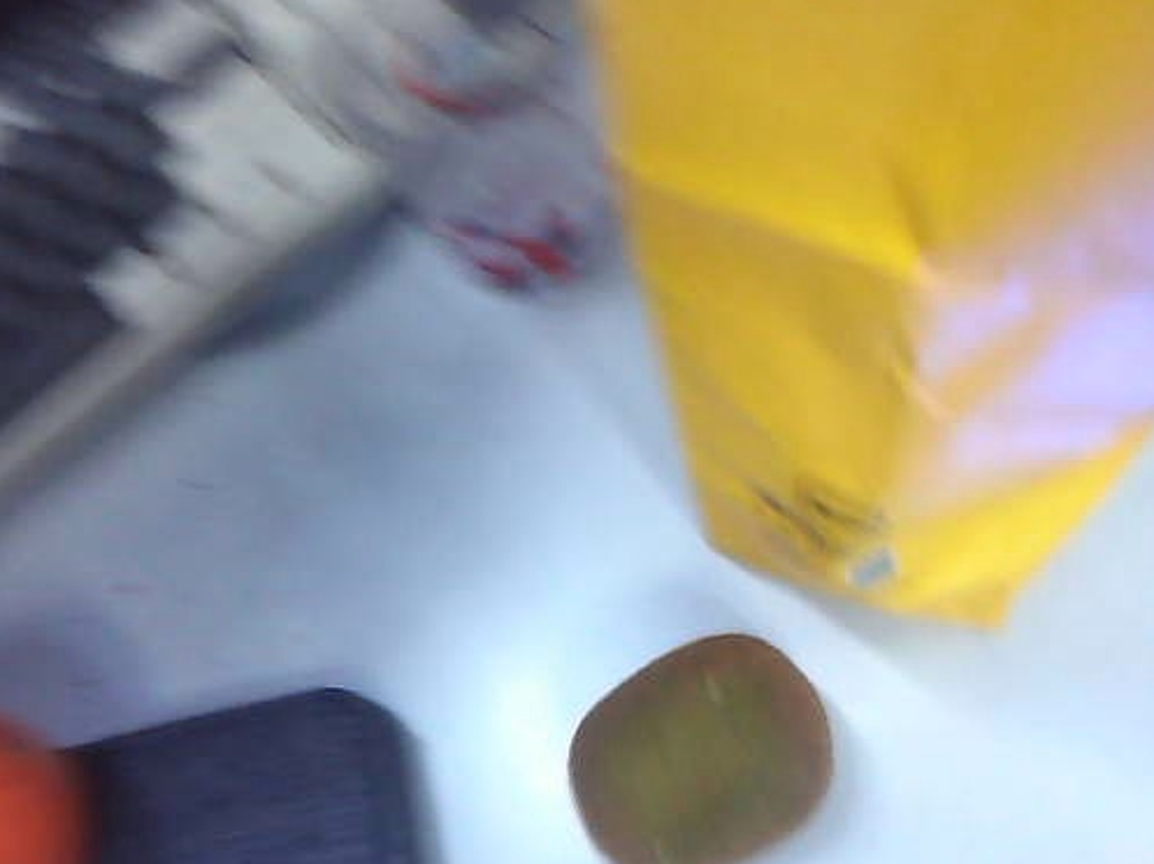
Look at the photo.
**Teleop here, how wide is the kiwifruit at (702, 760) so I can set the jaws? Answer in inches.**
2.9in

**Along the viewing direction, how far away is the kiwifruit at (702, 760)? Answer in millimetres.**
274mm

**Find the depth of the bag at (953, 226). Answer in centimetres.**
13.1cm

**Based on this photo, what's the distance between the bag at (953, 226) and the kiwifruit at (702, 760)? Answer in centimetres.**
18.1cm

